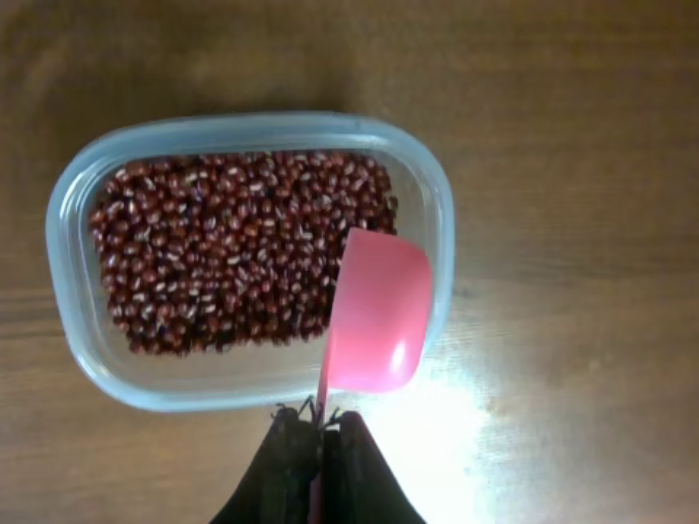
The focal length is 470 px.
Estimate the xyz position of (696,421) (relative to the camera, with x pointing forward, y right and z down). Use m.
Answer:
(0.380, 0.272, 0.125)

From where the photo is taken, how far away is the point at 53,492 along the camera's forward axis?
0.272m

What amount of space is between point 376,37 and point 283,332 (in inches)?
6.30

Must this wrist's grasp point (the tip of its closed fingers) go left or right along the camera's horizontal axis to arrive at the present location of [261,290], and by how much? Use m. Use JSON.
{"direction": "left", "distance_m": 0.038}

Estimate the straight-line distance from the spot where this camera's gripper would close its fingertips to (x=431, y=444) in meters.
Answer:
0.256

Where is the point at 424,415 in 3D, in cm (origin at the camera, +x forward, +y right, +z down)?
(31.9, 5.0, 10.3)

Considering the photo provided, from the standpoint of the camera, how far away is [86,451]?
0.270m

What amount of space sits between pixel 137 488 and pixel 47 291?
134 millimetres

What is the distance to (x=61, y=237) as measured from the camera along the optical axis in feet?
0.551

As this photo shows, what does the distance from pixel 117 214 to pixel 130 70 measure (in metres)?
0.084

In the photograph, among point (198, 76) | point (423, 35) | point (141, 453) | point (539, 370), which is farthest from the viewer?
point (539, 370)

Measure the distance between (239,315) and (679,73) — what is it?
0.978 feet

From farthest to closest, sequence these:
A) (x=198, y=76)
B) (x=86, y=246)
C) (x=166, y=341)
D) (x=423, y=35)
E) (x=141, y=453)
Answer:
(x=141, y=453) > (x=423, y=35) > (x=198, y=76) > (x=166, y=341) > (x=86, y=246)

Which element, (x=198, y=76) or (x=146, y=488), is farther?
(x=146, y=488)

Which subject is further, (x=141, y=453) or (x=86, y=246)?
(x=141, y=453)

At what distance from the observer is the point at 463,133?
27.2cm

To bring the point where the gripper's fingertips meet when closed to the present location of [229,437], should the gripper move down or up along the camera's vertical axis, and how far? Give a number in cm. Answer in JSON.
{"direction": "down", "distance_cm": 7.4}

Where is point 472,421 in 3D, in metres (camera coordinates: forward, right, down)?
(0.329, 0.084, 0.110)

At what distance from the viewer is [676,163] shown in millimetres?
311

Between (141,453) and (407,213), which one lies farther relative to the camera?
(141,453)

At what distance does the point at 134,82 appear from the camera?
0.226 m

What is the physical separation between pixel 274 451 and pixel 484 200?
241 millimetres

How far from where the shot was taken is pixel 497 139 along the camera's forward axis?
0.278 m

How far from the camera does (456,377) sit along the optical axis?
316 millimetres

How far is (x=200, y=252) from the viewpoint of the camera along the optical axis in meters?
0.208

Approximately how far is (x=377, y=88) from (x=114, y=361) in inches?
7.35

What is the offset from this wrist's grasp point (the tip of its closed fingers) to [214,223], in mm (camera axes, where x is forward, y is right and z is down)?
(112, -55, -52)
